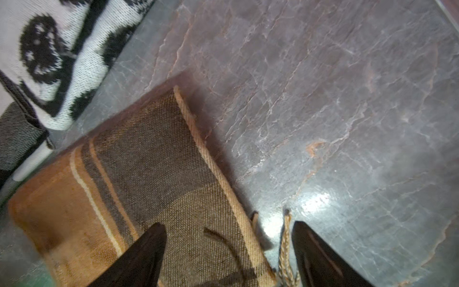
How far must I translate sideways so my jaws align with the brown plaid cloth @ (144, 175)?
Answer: 3.5 in left, approximately.
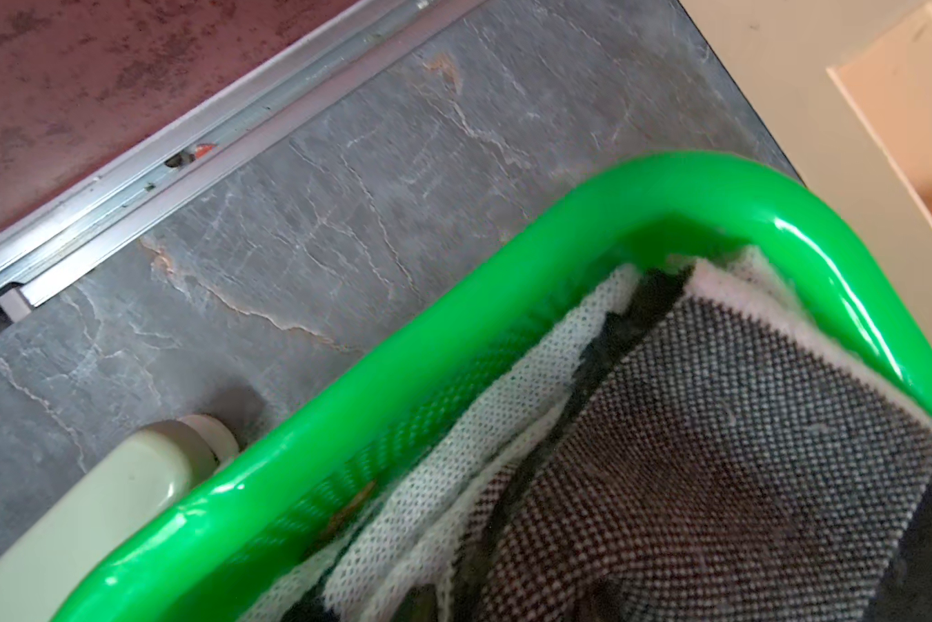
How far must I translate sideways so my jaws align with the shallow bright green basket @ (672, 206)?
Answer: 1.9 in right, approximately.
